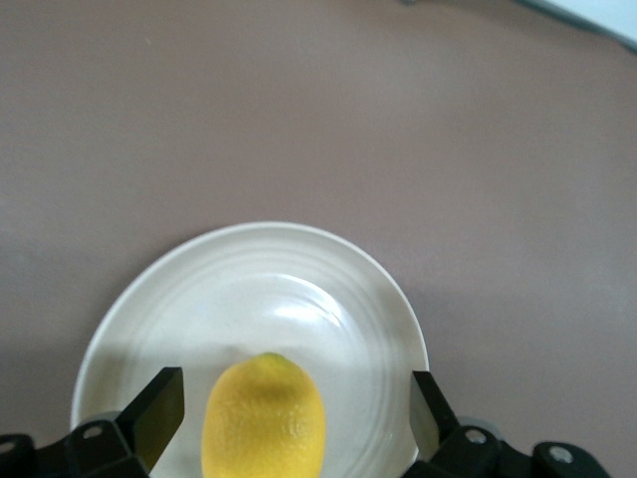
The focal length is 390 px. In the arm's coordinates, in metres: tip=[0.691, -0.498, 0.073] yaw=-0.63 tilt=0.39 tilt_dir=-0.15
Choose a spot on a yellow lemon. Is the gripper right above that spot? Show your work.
Yellow lemon: at (264, 418)
Going straight down, the gripper lands at: (284, 377)
Offset right in the image ≈ -0.012 m
Offset up in the image ≈ -0.015 m
Image right, in the arm's axes = (cos(yaw), sin(yaw)) = (cos(-0.63), sin(-0.63)) = (0.808, -0.589)
Image up, in the arm's axes = (-sin(yaw), cos(yaw)) = (0.589, 0.808)
Move = offset right · image right + offset up · image up = -0.012 · (0.808, -0.589) + (-0.015) · (0.589, 0.808) = (-0.019, -0.005) m
Target = tip + move = (0.691, -0.498) + (-0.019, -0.005) = (0.672, -0.503) m
Distance to move = √((-0.019)² + (-0.005)²) = 0.01965 m
Lined up (within 0.02 m)? 0.01965 < 0.02, so yes
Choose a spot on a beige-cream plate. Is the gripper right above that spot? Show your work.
Beige-cream plate: at (299, 280)
Going straight down, the gripper lands at: (284, 377)
Offset right in the image ≈ 0.021 m
Offset up in the image ≈ 0.045 m
Image right, in the arm's axes = (cos(yaw), sin(yaw)) = (cos(-0.63), sin(-0.63)) = (0.808, -0.589)
Image up, in the arm's axes = (-sin(yaw), cos(yaw)) = (0.589, 0.808)
Move = offset right · image right + offset up · image up = 0.021 · (0.808, -0.589) + 0.045 · (0.589, 0.808) = (0.043, 0.024) m
Target = tip + move = (0.691, -0.498) + (0.043, 0.024) = (0.734, -0.474) m
Distance to move = √(0.043² + 0.024²) = 0.049 m
Lined up (within 0.02 m)? 0.049 ≥ 0.02, so no
